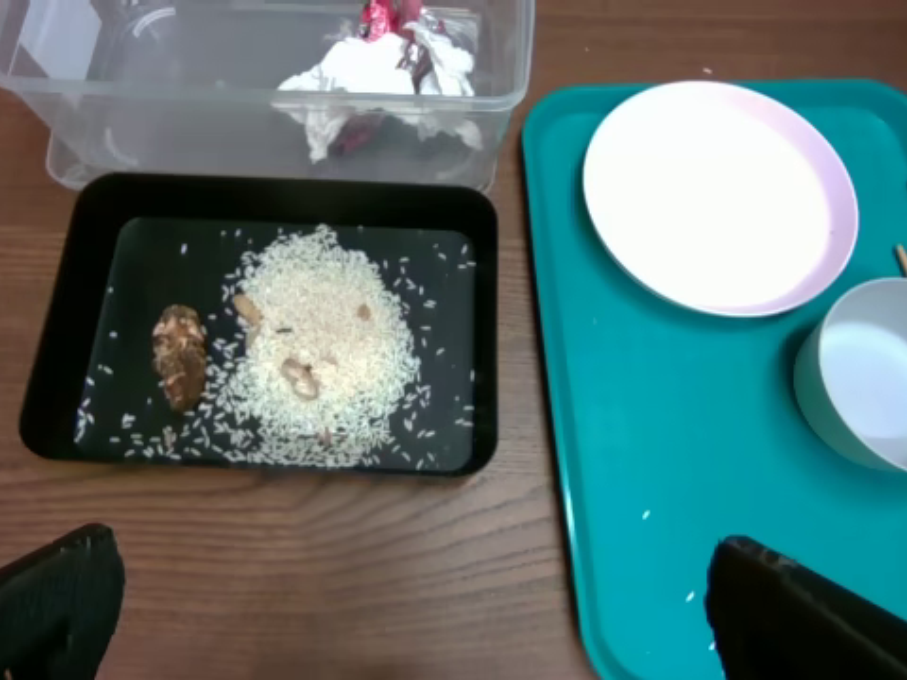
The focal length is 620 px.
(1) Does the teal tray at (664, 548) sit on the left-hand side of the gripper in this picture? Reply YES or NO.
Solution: NO
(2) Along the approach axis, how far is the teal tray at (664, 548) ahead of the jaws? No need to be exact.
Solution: 20 cm
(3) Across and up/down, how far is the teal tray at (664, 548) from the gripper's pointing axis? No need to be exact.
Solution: 14 cm to the right / 20 cm down
